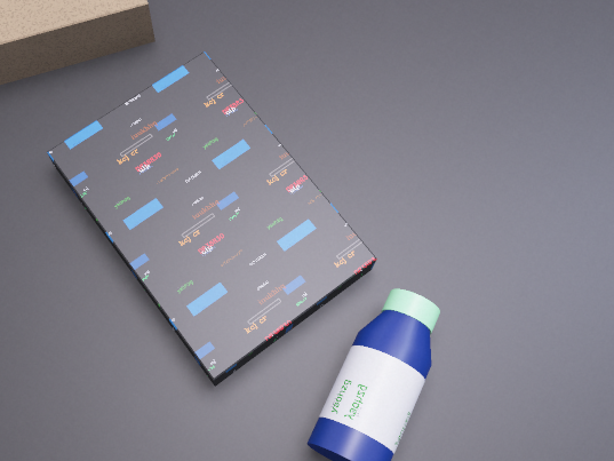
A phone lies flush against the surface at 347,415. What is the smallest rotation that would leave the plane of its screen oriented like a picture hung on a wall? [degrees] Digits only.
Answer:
63
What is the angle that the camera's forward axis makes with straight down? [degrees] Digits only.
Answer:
20
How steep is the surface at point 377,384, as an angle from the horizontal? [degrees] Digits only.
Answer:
5
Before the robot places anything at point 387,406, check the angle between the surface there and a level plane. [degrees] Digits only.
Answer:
19
